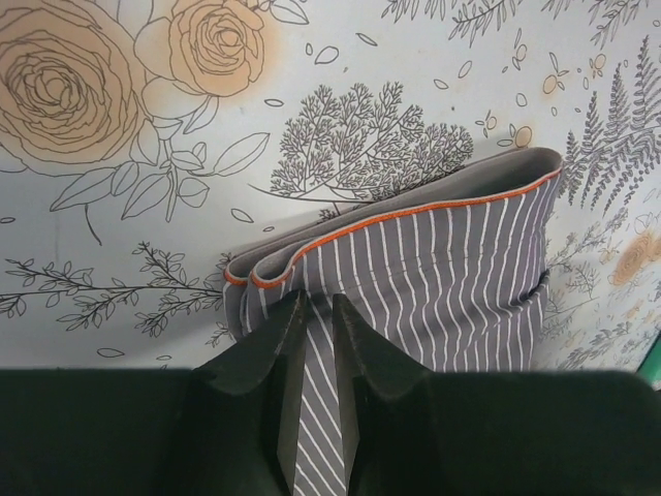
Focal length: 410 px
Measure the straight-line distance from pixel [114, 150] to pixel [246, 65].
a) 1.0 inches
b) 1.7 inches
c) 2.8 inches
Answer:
b
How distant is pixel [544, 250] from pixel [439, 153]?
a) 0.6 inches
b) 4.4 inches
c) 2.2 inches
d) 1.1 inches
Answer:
b
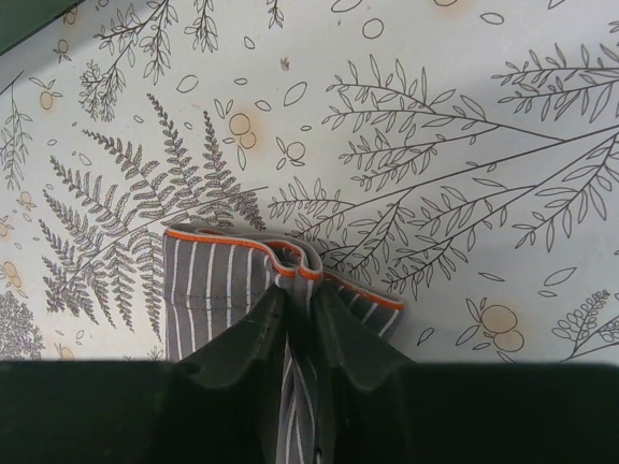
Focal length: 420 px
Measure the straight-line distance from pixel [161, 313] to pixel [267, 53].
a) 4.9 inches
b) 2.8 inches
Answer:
a
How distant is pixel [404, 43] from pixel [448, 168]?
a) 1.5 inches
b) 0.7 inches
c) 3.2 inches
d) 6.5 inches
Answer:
a
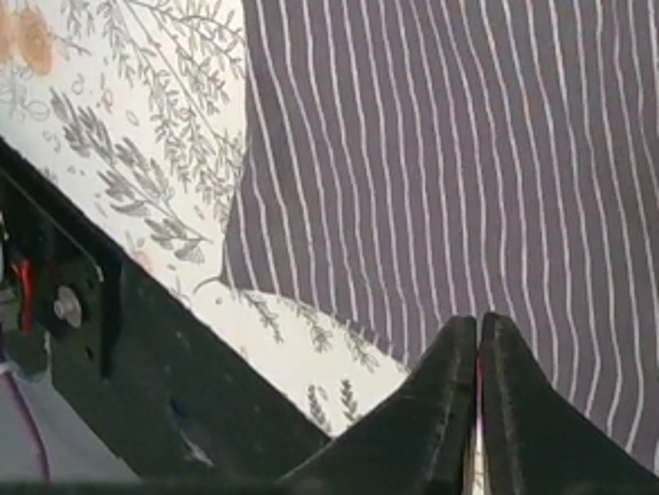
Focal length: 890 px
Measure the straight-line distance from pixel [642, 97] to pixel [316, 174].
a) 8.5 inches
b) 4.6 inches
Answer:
b
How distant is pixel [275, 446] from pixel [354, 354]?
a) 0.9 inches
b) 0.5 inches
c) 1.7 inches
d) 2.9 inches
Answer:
d
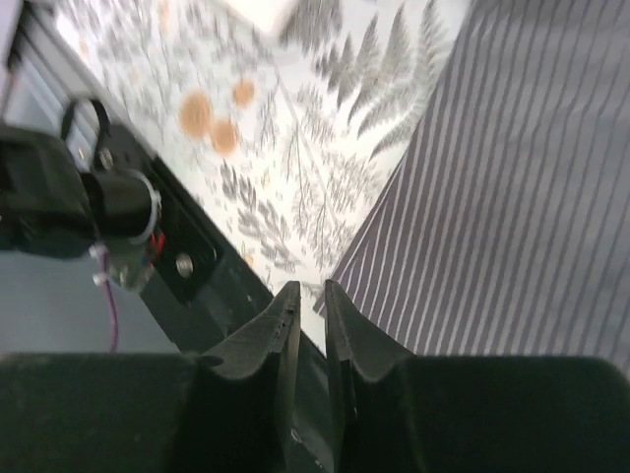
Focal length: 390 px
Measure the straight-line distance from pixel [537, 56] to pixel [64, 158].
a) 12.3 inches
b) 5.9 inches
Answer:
a
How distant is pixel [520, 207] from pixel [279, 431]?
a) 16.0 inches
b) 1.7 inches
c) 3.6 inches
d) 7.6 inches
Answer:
d
